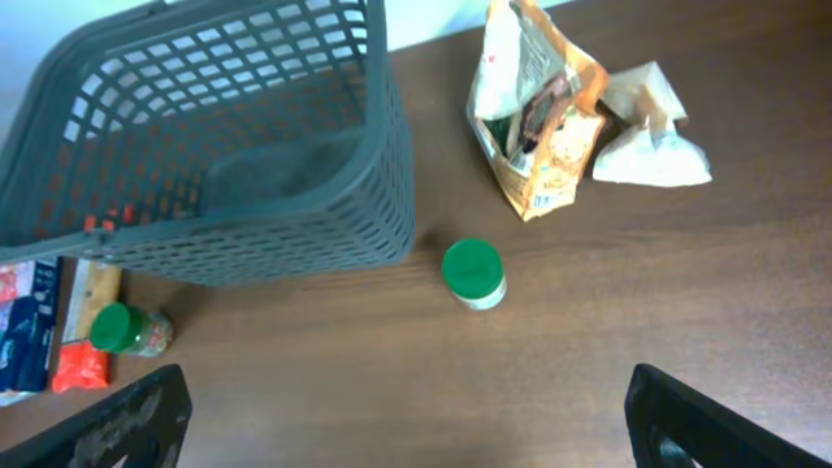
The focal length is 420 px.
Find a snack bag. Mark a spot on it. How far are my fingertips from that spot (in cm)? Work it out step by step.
Where the fingertips would meet: pixel (411, 387), depth ≈ 9.5 cm
Snack bag: pixel (541, 82), depth ≈ 46.2 cm
Forward = object depth - fingertip depth = 46.2 - 9.5 = 36.7 cm
Right of the fingertips ≈ 14.2 cm
Down from the fingertips ≈ -20.0 cm
Total distance = √(forward² + right² + down²) = √(36.7² + 14.2² + (-20.0)²) = 44.1 cm
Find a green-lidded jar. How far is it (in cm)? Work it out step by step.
Location: (472, 264)
Edge pixels: (447, 283), (502, 265)
Size in the image = √((502 - 447)² + (283 - 265)²) = 58 px
True size ≈ 6.2 cm
Depth = focal length · true size / size in the image = 420 · 6.2 / 58 = 44.9 cm
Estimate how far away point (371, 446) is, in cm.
50.5
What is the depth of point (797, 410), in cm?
41.1
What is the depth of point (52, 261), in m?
0.746
